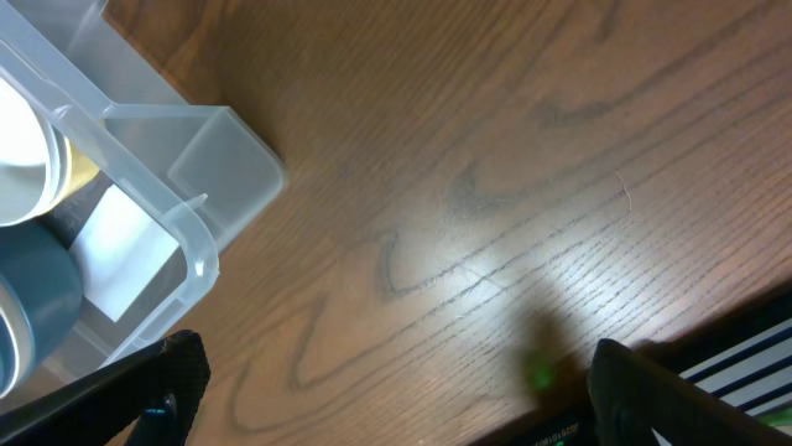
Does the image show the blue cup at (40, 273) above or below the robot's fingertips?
Above.
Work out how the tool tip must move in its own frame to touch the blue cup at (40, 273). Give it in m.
0.265 m to the left / 0.088 m down / 0.181 m forward.
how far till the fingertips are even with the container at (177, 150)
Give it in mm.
Approximately 217 mm.
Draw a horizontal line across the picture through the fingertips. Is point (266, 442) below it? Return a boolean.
True.
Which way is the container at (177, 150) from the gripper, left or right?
Left.
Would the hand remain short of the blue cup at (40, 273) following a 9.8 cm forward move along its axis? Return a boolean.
True
